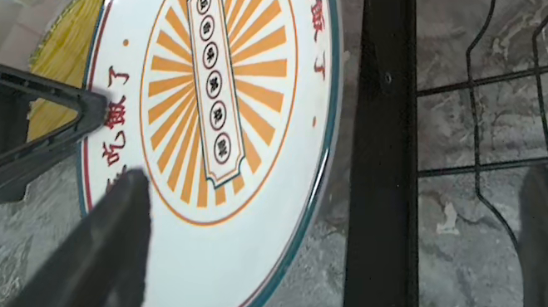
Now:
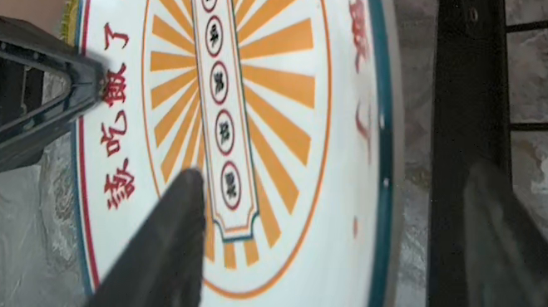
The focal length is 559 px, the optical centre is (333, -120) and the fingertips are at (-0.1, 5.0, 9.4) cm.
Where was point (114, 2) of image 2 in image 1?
[118, 50]
